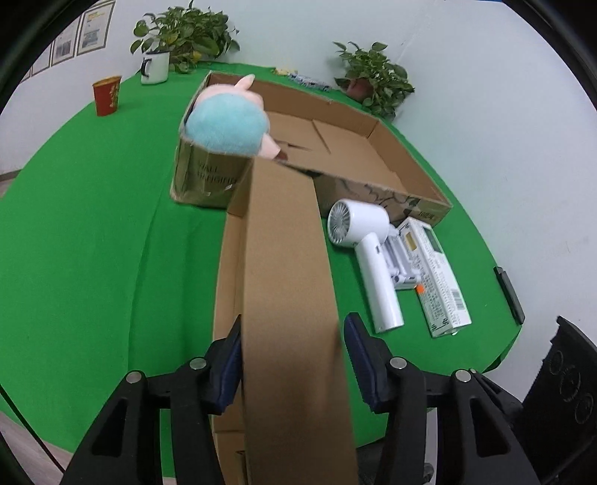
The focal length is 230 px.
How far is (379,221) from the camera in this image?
0.262 meters

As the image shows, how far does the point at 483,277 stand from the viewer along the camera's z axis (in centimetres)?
42.2

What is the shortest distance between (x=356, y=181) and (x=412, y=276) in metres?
0.142

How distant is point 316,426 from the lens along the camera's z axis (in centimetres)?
8.4

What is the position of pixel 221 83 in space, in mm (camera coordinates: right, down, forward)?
(-174, -393, 383)

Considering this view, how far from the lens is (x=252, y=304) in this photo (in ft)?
0.355

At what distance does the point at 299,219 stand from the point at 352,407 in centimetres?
17.5

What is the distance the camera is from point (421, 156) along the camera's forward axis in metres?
0.800

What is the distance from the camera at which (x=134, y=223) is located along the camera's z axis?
201 mm

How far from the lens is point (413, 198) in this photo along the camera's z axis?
30.6cm

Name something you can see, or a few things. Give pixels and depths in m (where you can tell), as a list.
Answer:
- mug (155, 67)
- black remote (509, 295)
- green table (93, 243)
- large open cardboard tray (373, 149): 0.529 m
- white carton (437, 276): 0.271 m
- white hair dryer (373, 269): 0.234 m

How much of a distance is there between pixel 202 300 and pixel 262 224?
0.099 metres

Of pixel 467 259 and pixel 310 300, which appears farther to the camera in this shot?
pixel 467 259

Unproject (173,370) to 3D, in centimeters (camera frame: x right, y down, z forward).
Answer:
(-10.0, 8.9, 14.7)

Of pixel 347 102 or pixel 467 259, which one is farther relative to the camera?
pixel 347 102

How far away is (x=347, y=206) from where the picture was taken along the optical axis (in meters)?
0.254

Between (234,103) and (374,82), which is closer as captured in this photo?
(234,103)

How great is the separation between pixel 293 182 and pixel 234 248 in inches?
3.59
